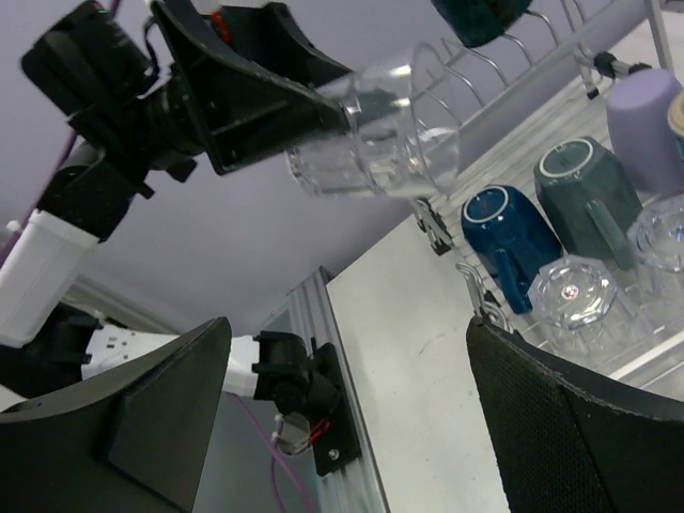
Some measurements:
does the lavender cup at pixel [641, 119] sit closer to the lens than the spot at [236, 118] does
no
